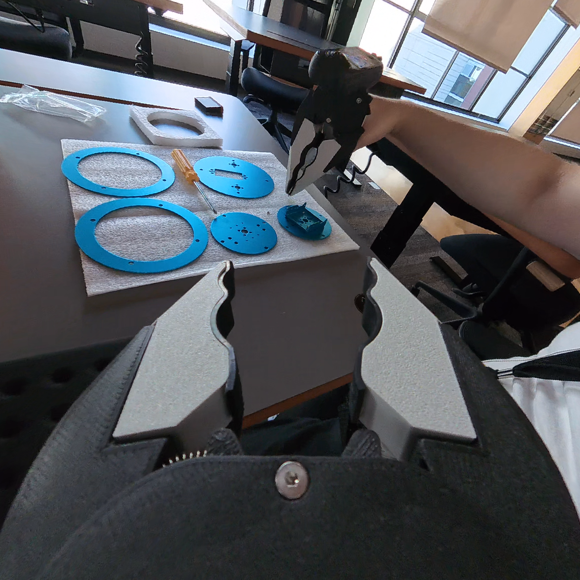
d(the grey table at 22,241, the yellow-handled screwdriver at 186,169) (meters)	0.197
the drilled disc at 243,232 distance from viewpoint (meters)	0.342
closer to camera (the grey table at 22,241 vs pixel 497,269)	grey table at 22,241
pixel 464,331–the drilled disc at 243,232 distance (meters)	0.434
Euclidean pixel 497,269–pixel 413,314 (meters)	1.120
